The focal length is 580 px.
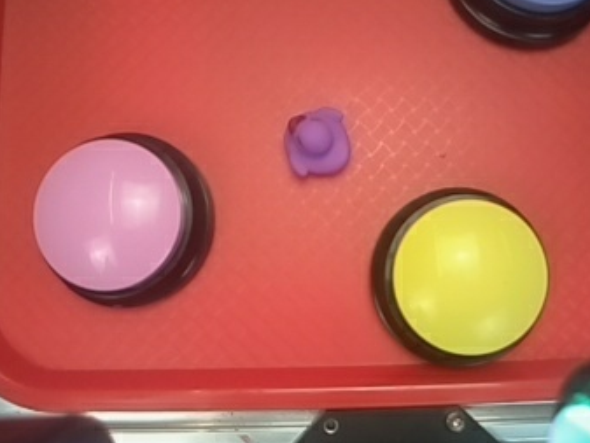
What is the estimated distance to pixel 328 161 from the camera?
11.52 inches

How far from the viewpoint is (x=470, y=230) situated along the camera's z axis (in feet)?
0.828

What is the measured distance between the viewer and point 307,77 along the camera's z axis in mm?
306

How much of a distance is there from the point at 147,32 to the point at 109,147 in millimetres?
81

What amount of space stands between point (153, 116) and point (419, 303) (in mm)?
166

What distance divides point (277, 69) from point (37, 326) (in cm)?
17.9

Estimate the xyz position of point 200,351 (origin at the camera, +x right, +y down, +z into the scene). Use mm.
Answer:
(-47, 64, 290)

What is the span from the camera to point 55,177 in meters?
0.265

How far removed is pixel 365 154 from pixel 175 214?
0.100 m

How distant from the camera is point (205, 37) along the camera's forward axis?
1.017ft

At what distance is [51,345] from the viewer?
0.293m

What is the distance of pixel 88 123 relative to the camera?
1.006 feet

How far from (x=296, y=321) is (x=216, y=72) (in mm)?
135

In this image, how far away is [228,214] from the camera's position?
11.74 inches

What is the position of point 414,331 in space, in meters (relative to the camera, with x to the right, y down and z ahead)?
(0.054, 0.050, 0.258)

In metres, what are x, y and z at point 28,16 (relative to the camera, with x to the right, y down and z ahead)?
(-0.142, -0.109, 0.315)

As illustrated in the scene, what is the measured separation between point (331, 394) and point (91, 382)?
0.118 meters

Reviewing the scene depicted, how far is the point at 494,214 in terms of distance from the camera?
25.4cm
